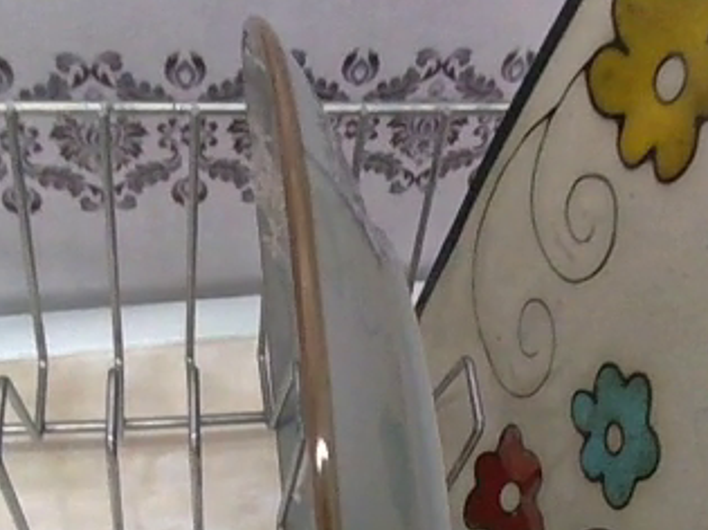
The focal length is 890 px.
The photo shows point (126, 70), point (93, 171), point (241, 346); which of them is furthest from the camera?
point (241, 346)

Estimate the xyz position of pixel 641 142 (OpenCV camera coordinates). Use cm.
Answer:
(6.8, -2.9, 20.8)

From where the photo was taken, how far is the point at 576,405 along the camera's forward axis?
232mm

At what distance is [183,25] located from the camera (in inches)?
11.36

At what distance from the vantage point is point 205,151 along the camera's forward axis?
33.1cm

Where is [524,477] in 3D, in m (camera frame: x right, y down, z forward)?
(0.050, 0.062, 0.253)

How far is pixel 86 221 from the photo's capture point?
0.344 m

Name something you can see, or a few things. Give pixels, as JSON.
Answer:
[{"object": "grey plate", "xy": [338, 470]}]

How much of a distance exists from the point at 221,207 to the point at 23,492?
0.420 feet

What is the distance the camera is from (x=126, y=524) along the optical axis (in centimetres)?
30.4

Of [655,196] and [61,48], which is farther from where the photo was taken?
[61,48]

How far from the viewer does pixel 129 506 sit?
1.012 feet

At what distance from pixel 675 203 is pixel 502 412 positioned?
0.311 feet

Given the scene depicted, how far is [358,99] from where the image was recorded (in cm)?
32.6

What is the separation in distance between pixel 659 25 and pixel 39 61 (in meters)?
0.189

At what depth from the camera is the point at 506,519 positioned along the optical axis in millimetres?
259

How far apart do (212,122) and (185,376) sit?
3.83 inches

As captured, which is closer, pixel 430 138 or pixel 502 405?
pixel 502 405
